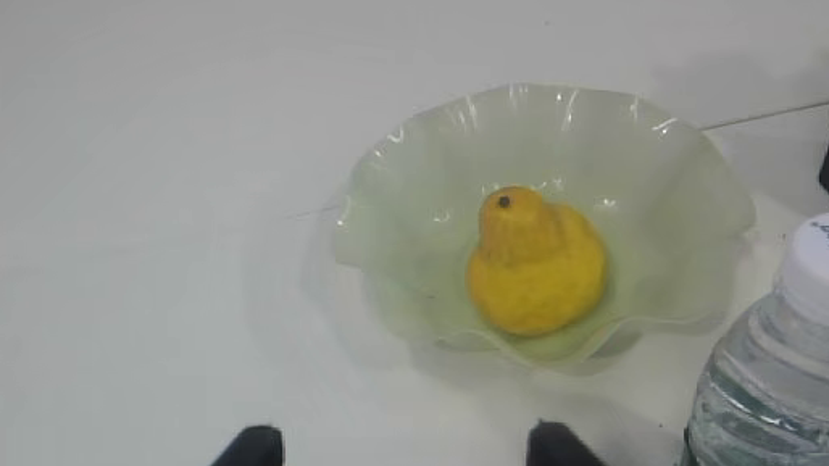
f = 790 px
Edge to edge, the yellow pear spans 7.0 cm.
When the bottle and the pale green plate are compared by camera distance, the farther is the pale green plate.
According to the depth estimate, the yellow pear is 39.6 cm from the camera.
